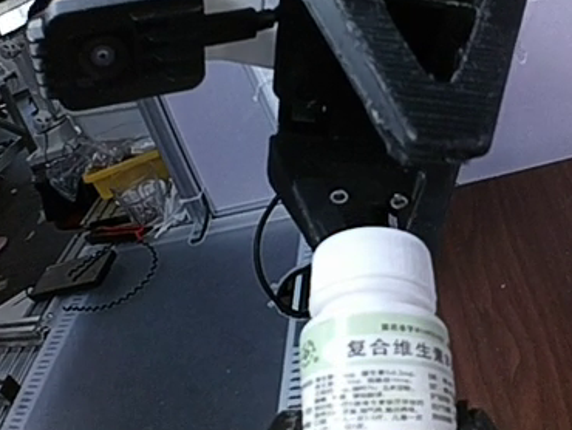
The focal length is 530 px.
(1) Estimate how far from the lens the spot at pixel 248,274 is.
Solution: About 66.6 cm from the camera.
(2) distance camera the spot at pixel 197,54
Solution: Somewhere near 15.2 cm.
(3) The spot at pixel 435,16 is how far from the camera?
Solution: Depth: 12.4 cm.
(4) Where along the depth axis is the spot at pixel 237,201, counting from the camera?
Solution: I'd say 80.1 cm.
